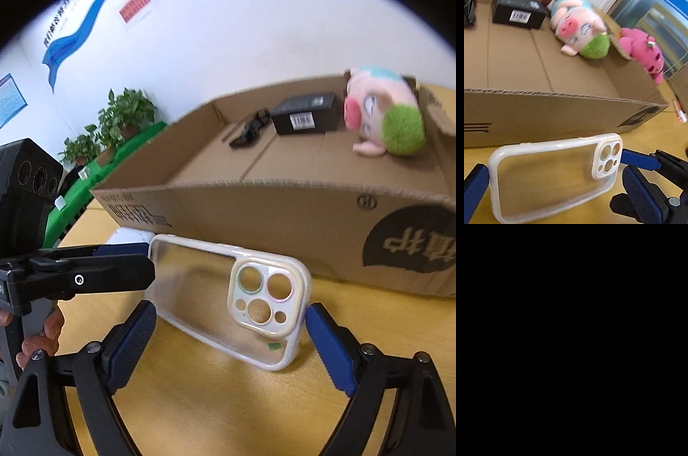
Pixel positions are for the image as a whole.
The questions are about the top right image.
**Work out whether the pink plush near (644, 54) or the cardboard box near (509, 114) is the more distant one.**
the pink plush

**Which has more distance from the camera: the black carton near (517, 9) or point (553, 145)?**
the black carton near (517, 9)

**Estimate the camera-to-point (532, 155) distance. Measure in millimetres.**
171 mm

